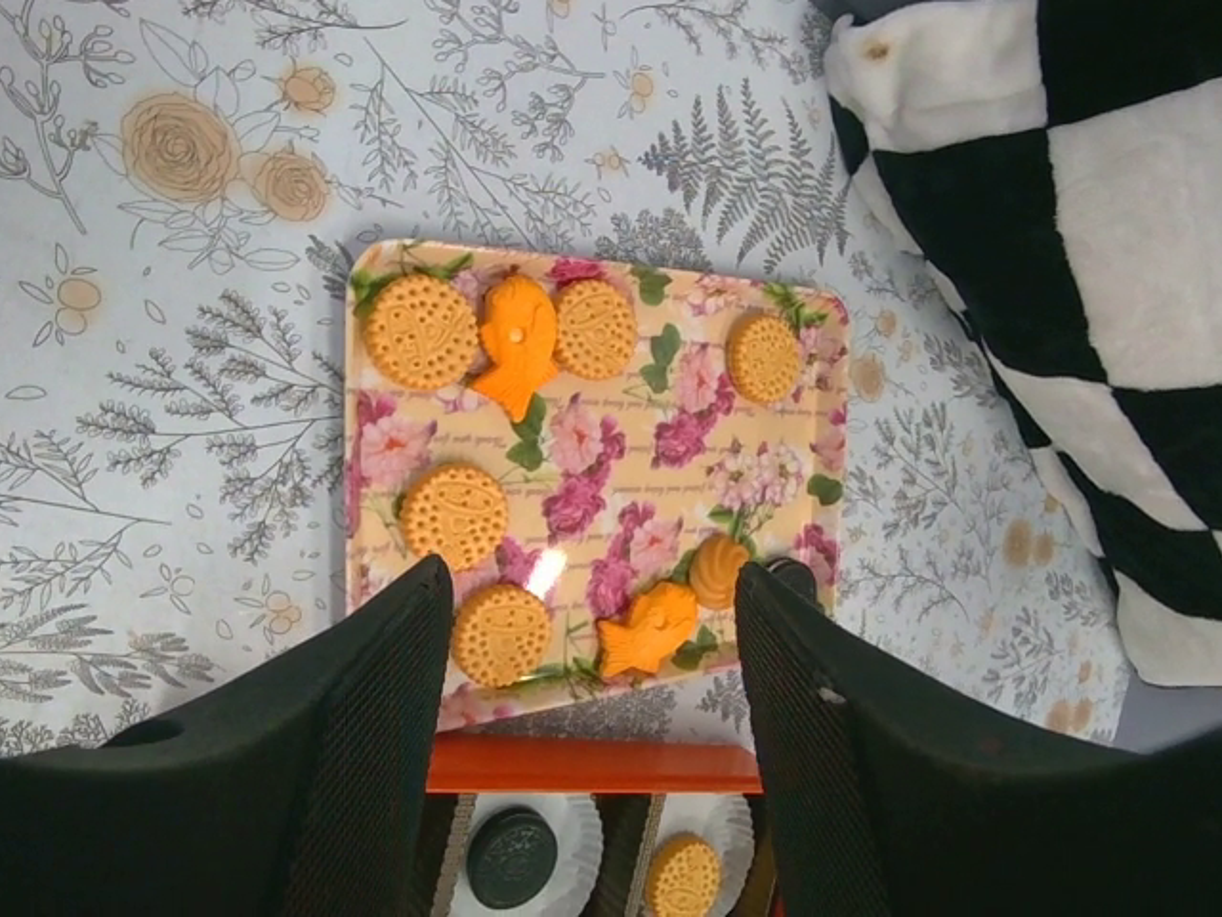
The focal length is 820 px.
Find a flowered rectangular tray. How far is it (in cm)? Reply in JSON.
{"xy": [646, 463], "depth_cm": 43.0}
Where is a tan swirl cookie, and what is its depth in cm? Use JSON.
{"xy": [421, 335], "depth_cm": 34.7}
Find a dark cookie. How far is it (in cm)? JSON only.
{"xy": [516, 845], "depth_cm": 39.3}
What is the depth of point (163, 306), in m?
0.305
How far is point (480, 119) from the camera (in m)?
0.367
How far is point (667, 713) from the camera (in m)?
0.459
